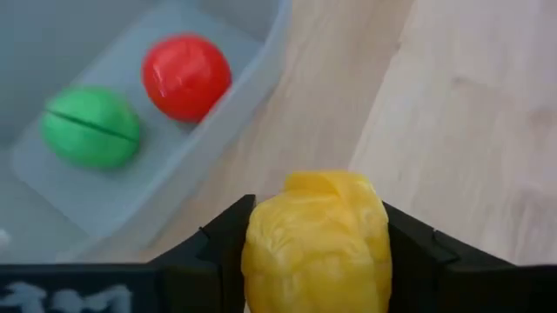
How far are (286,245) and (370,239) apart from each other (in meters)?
0.021

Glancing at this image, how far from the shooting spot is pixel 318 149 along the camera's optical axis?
7.70 inches

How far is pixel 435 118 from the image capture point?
20.1 centimetres

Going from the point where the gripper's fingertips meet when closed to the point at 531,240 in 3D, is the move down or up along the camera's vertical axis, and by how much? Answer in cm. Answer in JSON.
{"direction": "down", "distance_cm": 3.4}

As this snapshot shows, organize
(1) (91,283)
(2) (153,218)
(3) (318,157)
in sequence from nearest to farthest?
(1) (91,283) → (2) (153,218) → (3) (318,157)

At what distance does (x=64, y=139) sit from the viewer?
6.15 inches

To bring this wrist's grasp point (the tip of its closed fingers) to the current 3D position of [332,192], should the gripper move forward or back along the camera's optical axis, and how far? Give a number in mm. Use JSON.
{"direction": "back", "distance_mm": 31}

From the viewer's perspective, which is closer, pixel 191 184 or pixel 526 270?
pixel 526 270

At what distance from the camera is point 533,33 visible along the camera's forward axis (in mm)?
219

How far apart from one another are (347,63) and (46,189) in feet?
0.750

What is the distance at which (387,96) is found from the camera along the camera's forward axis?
20.6 cm

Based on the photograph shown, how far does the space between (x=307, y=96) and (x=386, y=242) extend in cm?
14.9

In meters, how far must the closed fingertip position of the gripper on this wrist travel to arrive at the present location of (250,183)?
0.086

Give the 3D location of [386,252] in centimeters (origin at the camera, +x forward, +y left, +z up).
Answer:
(7.3, -2.8, -2.4)

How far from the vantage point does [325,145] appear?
0.644 feet

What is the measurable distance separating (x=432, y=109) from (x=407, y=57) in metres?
0.045

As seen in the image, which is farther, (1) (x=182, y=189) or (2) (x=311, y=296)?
(1) (x=182, y=189)

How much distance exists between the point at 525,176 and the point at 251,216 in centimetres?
20.6

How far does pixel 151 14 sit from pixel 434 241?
24.6 cm

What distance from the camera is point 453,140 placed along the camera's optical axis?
196 millimetres

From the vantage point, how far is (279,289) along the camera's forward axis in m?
0.064

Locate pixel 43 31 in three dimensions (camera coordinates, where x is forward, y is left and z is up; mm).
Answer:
(184, 155, 83)

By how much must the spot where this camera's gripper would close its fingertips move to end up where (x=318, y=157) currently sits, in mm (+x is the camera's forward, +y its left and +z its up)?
(85, -16, 19)

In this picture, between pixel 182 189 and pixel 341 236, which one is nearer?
pixel 341 236

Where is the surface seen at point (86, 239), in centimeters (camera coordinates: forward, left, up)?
(17.7, 12.3, -5.2)

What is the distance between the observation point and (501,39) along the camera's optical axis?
0.715ft

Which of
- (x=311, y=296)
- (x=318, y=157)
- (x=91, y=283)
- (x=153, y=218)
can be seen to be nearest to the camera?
(x=91, y=283)
